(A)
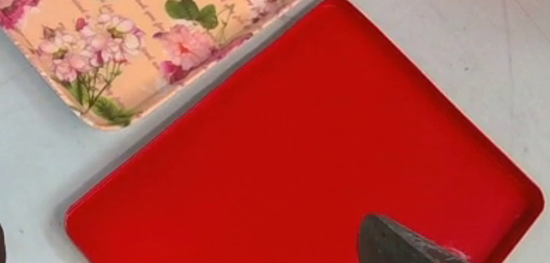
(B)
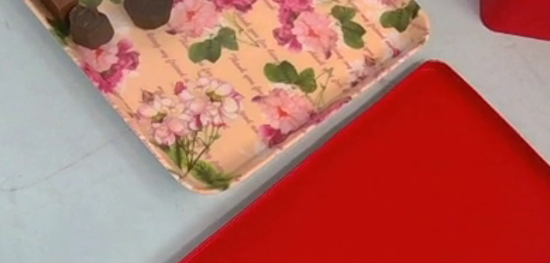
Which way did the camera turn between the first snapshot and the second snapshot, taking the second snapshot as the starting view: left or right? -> right
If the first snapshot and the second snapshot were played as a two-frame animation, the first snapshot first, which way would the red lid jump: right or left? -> right
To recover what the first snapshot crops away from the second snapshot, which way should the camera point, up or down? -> up
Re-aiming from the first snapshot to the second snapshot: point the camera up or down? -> up
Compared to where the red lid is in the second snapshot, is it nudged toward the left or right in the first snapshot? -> left
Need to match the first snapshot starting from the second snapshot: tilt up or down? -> down
